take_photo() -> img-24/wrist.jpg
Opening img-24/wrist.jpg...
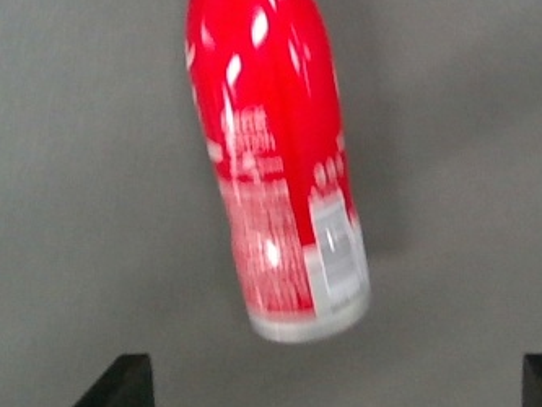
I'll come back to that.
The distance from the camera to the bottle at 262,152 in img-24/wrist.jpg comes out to 21.1 cm.
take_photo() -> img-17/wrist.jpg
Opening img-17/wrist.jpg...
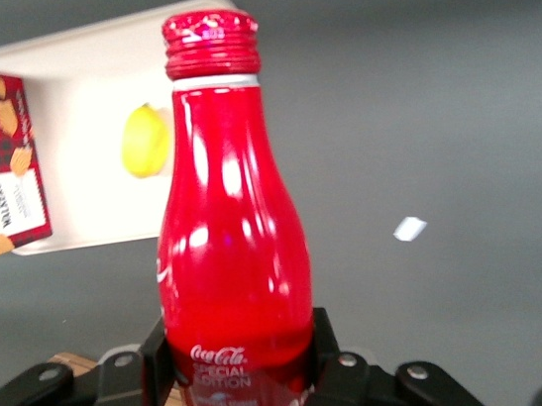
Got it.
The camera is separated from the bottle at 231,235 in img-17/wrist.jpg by 10.4 cm.
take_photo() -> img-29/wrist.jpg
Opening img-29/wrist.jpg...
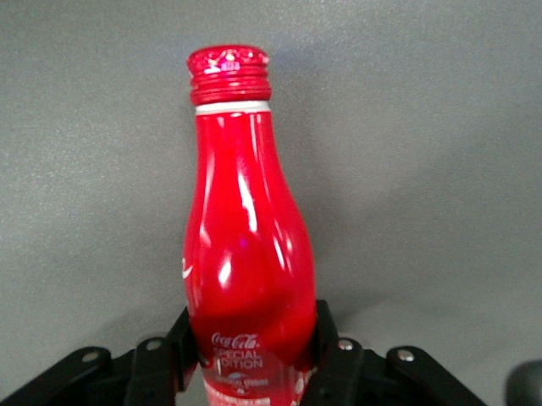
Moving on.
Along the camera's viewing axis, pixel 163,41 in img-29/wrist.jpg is 12.6 cm out.
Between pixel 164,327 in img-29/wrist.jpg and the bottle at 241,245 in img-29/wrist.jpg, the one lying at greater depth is pixel 164,327 in img-29/wrist.jpg.
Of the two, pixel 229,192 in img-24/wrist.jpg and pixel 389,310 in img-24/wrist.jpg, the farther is pixel 389,310 in img-24/wrist.jpg.
